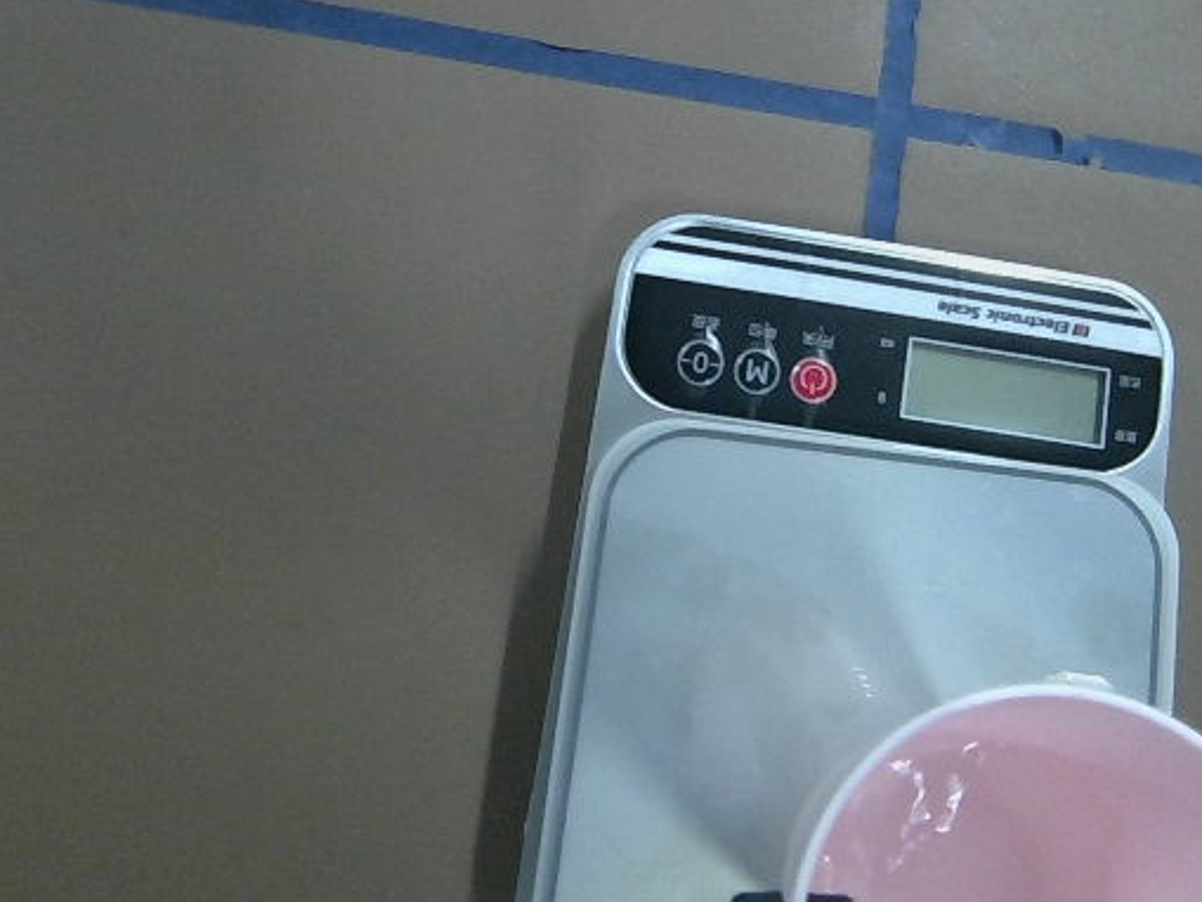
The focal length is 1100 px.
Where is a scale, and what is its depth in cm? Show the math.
Pixel: (874, 482)
Edge pixels: (572, 565), (1173, 661)
Span in the image = √((1173 − 572)² + (661 − 565)²) = 609 px
Actual span ≈ 14.8 cm
Depth = focal length × actual span ÷ span in the image = 1100 × 14.8 ÷ 609 = 26.7 cm
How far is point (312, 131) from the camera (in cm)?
29.7
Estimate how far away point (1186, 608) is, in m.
0.30
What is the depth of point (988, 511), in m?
0.27
